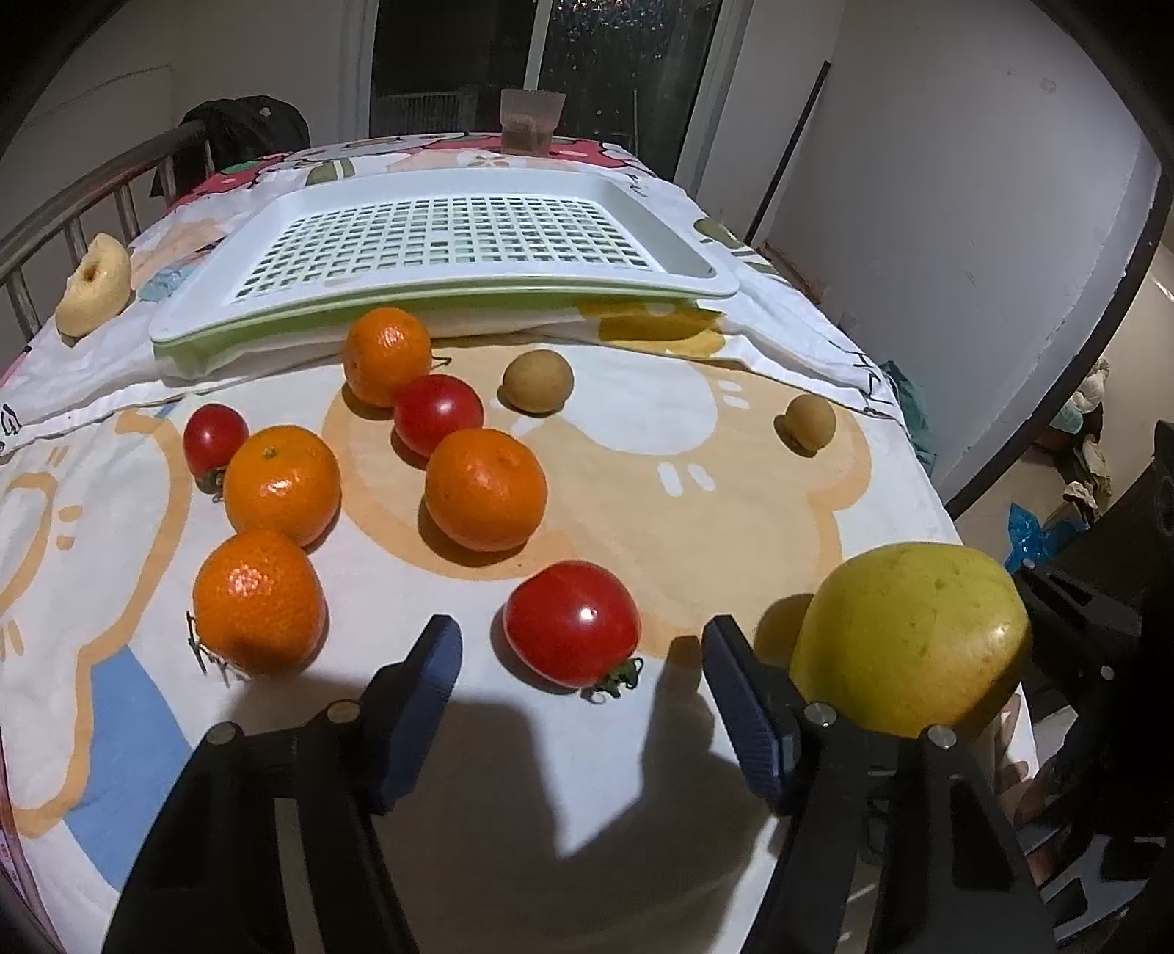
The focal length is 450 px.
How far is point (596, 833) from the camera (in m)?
0.10
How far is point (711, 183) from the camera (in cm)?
162.7
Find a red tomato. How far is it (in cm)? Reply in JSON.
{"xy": [572, 635], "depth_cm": 10.3}
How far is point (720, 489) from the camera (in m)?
0.17
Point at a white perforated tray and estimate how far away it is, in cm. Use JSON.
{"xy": [660, 242], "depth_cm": 26.6}
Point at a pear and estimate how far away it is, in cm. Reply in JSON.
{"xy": [910, 638], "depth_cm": 8.3}
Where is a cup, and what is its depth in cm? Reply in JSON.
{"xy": [532, 121], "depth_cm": 43.5}
